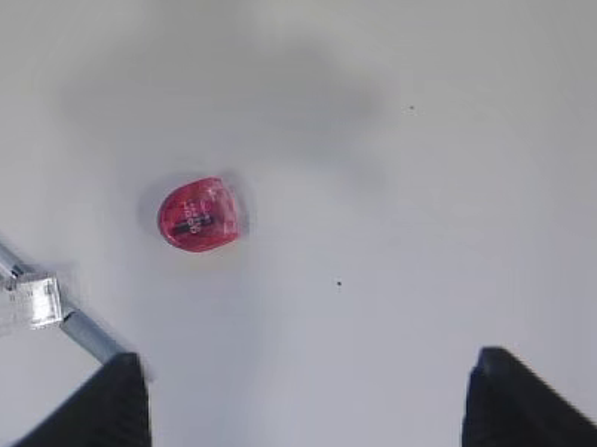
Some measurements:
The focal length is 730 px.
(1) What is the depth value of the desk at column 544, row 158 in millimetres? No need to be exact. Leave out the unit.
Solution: 402
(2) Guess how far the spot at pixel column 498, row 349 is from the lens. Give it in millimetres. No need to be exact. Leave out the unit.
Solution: 394
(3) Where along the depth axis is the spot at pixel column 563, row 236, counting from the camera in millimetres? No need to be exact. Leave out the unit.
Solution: 397
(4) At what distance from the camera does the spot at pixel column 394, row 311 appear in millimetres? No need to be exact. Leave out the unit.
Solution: 399
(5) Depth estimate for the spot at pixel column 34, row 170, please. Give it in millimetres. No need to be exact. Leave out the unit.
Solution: 418
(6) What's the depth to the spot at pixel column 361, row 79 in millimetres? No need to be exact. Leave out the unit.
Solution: 412
